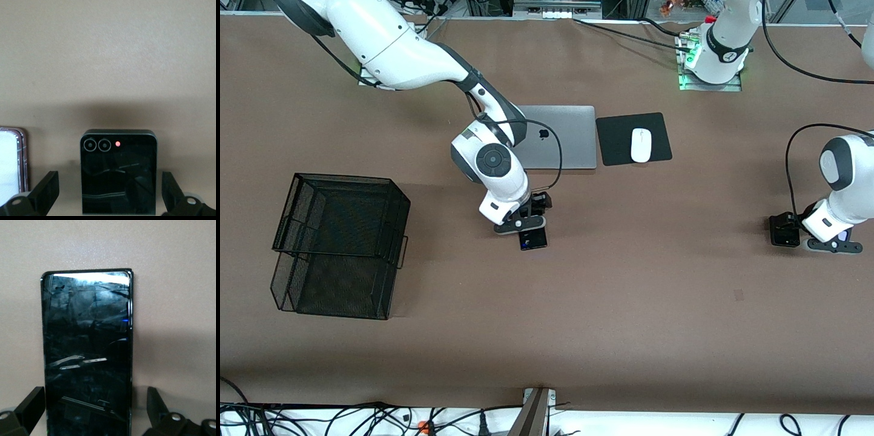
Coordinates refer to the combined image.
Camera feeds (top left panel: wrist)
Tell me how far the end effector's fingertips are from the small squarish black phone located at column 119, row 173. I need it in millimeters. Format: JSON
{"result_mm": 11}

